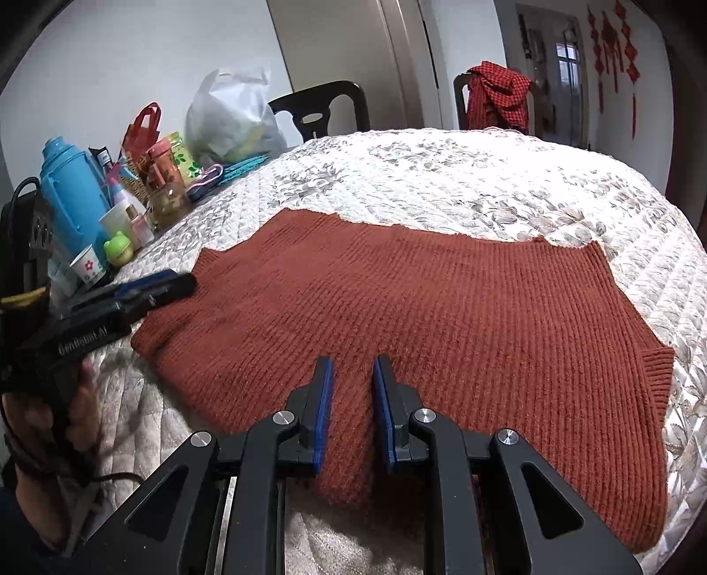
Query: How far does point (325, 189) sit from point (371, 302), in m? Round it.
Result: about 0.26 meters
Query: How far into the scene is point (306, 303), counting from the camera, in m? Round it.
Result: about 0.16 meters
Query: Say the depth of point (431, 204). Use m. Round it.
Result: about 0.26 meters
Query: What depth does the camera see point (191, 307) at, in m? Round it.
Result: about 0.19 meters
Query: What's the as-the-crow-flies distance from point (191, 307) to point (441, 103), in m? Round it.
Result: about 1.54 meters
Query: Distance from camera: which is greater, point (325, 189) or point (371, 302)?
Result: point (325, 189)
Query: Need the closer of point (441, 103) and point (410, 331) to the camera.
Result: point (410, 331)
